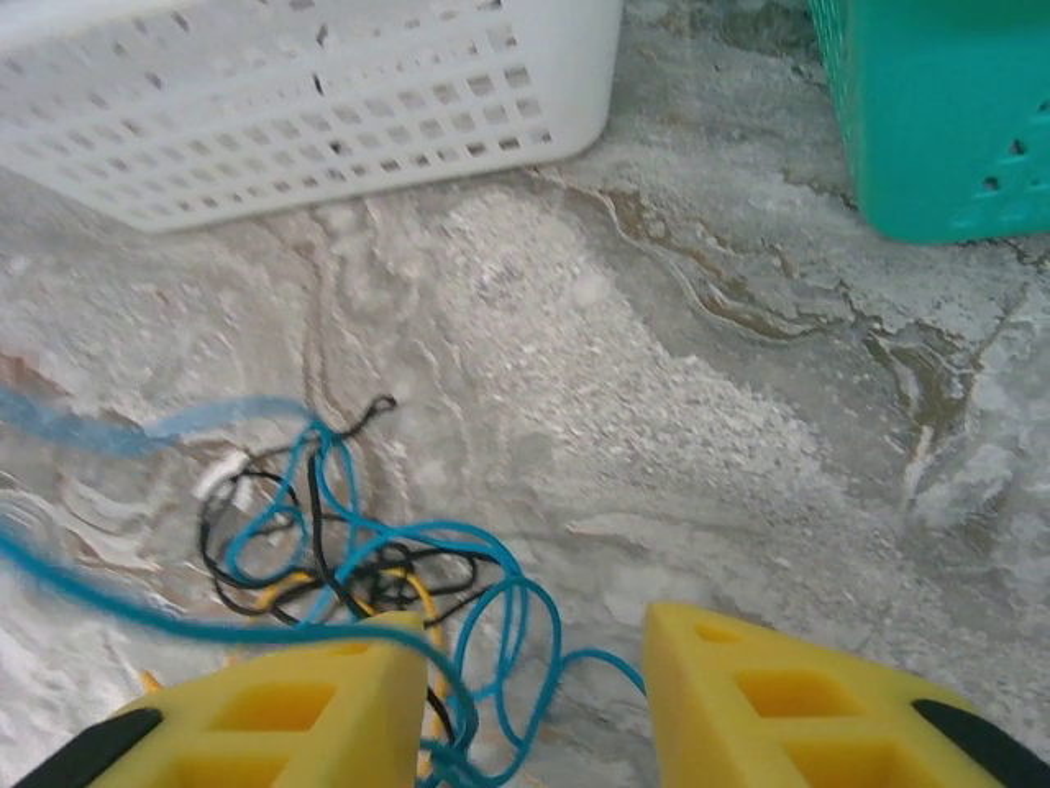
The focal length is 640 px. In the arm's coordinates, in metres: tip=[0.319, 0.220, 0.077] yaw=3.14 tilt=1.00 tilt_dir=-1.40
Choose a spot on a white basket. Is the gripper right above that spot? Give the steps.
White basket: pixel (169, 114)
Going straight down, the gripper lands at: (606, 685)
Error right in the picture ≈ -0.101 m
Error up in the picture ≈ 0.147 m
Picture right, in the arm's axes = (cos(yaw), sin(yaw)) = (cos(3.14), sin(3.14)) = (-1.000, 0.002)
Picture up, in the arm's axes = (-sin(yaw), cos(yaw)) = (-0.002, -1.000)
Move = error right × picture right + error up × picture up = -0.101 × (-1.000, 0.002) + 0.147 × (-0.002, -1.000) = (0.101, -0.147) m
Goal = tip + move = (0.319, 0.220) + (0.101, -0.147) = (0.420, 0.073) m
Distance to move = √(0.101² + (-0.147)²) = 0.178 m
Lined up (within 0.02 m)? 0.178 ≥ 0.02, so no
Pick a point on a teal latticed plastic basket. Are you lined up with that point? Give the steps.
Teal latticed plastic basket: pixel (939, 82)
Going straight down, the gripper lands at: (606, 685)
Error right in the picture ≈ 0.081 m
Error up in the picture ≈ 0.090 m
Picture right, in the arm's axes = (cos(yaw), sin(yaw)) = (cos(3.14), sin(3.14)) = (-1.000, 0.002)
Picture up, in the arm's axes = (-sin(yaw), cos(yaw)) = (-0.002, -1.000)
Move = error right × picture right + error up × picture up = 0.081 × (-1.000, 0.002) + 0.090 × (-0.002, -1.000) = (-0.081, -0.090) m
Goal = tip + move = (0.319, 0.220) + (-0.081, -0.090) = (0.238, 0.130) m
Distance to move = √((-0.081)² + (-0.090)²) = 0.121 m
Lined up (within 0.02 m)? 0.121 ≥ 0.02, so no
